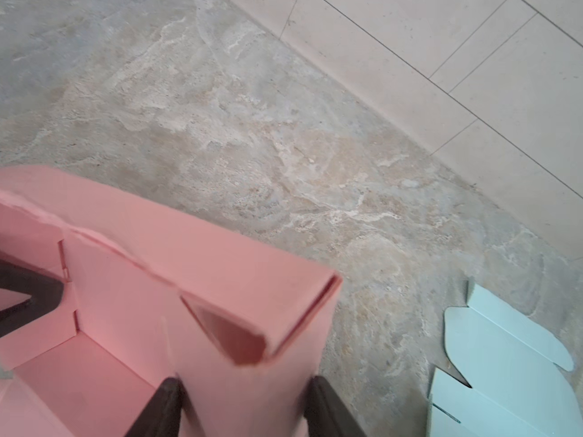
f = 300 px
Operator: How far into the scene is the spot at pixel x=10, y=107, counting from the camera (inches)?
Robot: 10.7 inches
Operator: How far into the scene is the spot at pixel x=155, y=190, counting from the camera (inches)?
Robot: 12.3 inches
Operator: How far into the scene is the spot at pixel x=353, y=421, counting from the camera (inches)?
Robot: 3.0 inches
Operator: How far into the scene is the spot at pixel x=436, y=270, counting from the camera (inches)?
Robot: 18.1 inches
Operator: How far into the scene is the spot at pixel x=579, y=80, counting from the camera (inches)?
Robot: 18.4 inches
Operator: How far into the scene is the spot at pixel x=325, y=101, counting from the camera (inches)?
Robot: 19.9 inches
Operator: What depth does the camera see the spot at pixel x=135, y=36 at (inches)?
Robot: 15.1 inches
